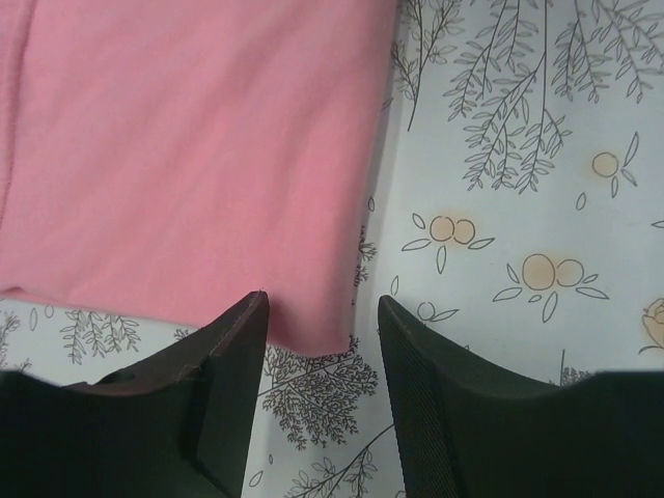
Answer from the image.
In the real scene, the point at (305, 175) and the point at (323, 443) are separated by 106 mm, point to point.
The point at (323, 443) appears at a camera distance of 161 mm.
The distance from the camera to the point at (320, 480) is 161 mm.
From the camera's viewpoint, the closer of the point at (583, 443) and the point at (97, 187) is the point at (583, 443).
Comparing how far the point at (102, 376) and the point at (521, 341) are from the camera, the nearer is the point at (521, 341).
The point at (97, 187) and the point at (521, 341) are 192 mm apart.
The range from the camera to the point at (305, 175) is 156 mm.
